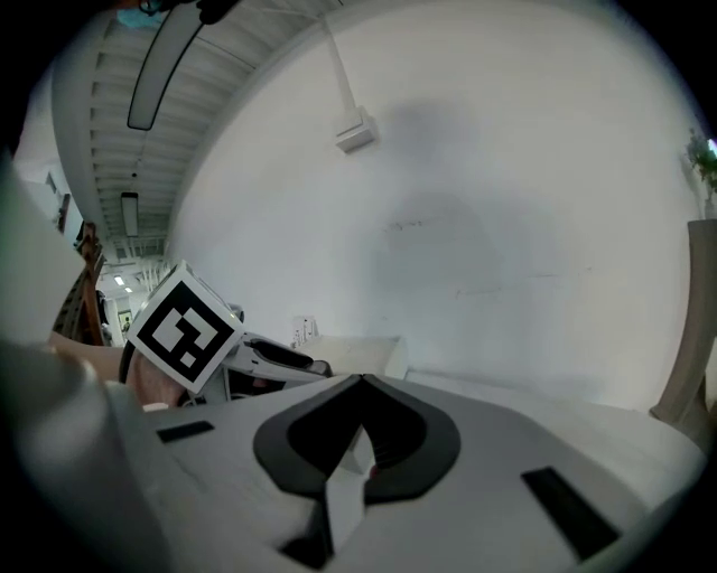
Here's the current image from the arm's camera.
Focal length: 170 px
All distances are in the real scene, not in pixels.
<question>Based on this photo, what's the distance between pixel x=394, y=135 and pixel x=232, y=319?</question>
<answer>around 44.1 centimetres</answer>
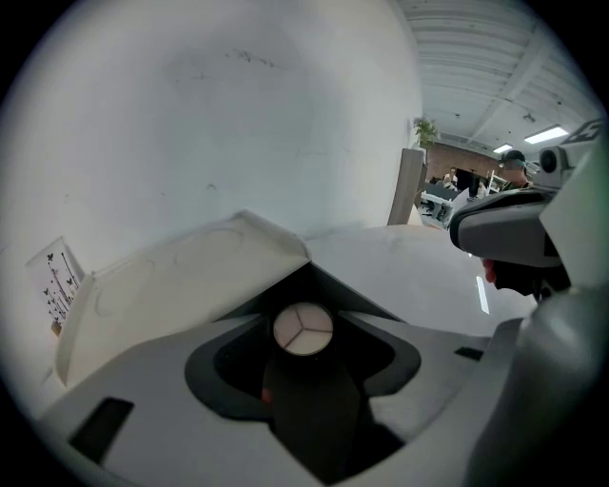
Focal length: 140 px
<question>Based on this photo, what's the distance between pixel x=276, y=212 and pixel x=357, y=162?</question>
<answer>around 30.4 centimetres</answer>
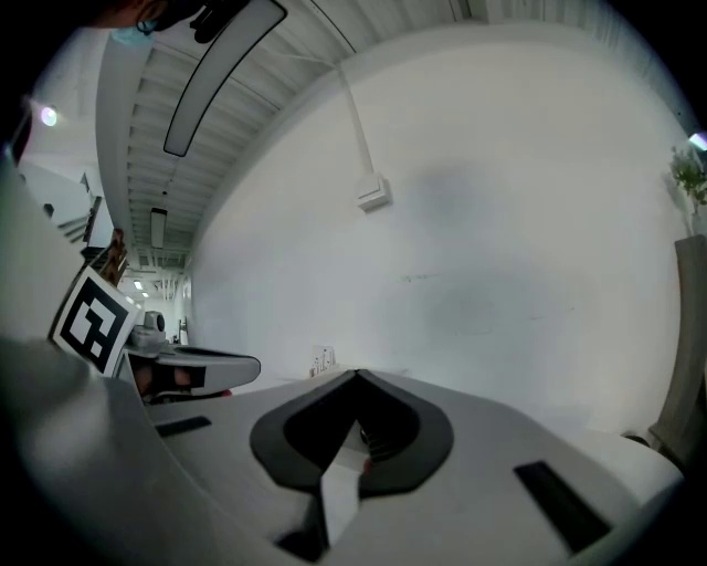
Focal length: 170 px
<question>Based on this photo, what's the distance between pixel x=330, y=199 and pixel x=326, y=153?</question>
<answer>around 23.9 centimetres</answer>
